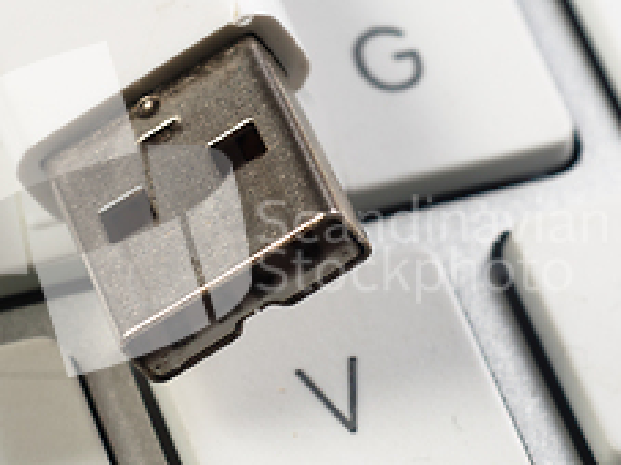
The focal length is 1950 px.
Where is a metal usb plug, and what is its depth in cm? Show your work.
Pixel: (203, 209)
Opposite edges: (124, 351), (283, 75)
Apparent size = √((283 − 124)² + (351 − 75)²) = 319 px
Real size ≈ 1.4 cm
Depth = focal length × real size / apparent size = 1950 × 1.4 / 319 = 8.6 cm
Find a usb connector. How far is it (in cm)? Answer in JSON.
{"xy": [143, 88], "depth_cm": 9.0}
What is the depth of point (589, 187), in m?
0.103
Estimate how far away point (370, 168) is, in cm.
10.0
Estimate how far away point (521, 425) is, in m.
0.097
